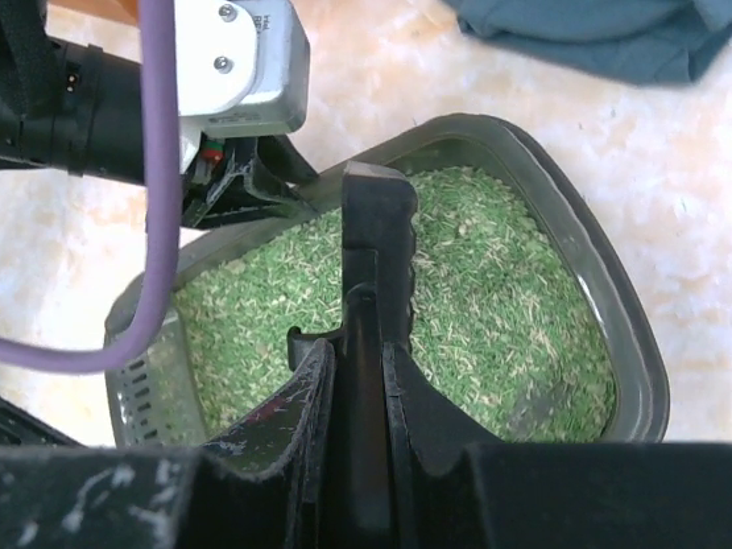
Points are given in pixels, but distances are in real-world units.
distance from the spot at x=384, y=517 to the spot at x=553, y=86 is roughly 0.399 meters
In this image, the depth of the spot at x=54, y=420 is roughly 0.468 meters.
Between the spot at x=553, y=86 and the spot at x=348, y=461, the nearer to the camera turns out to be the spot at x=348, y=461.
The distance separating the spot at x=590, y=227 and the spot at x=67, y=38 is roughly 0.560 meters.
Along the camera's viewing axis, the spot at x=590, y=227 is 0.277 meters out.
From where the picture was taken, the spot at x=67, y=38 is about 0.549 meters away.
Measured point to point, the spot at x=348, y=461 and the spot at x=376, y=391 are 0.023 meters apart.
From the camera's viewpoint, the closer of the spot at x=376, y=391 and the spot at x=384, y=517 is the spot at x=384, y=517.
